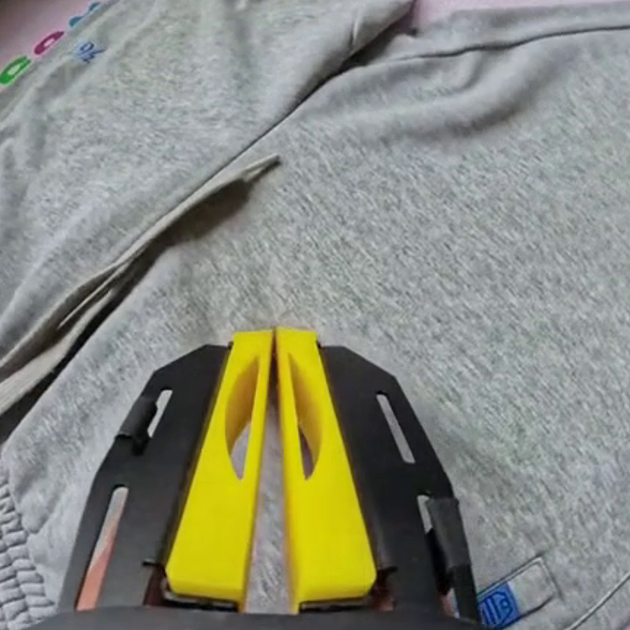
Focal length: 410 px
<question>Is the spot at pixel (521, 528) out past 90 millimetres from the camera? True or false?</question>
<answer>True</answer>
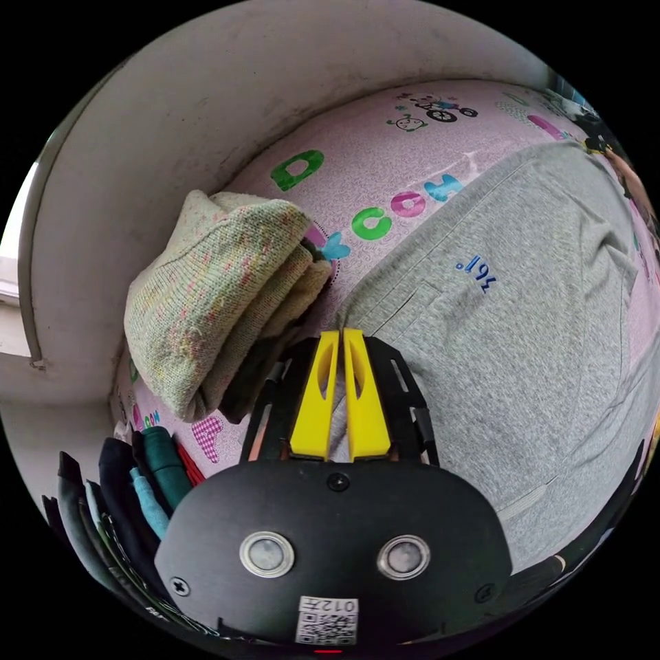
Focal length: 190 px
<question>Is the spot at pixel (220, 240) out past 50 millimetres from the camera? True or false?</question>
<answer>True</answer>
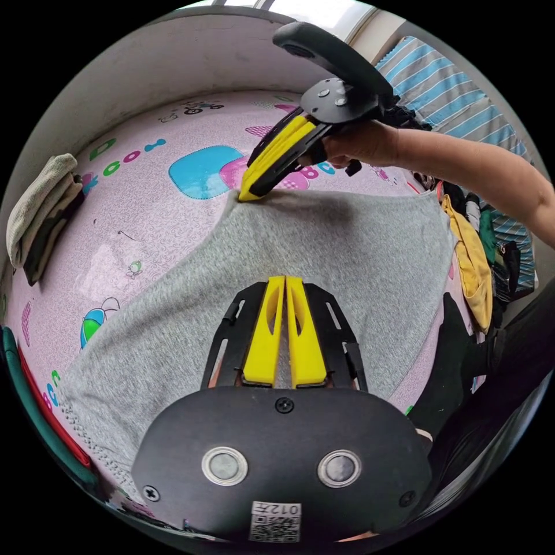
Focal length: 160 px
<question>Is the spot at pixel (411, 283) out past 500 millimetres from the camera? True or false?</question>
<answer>False</answer>
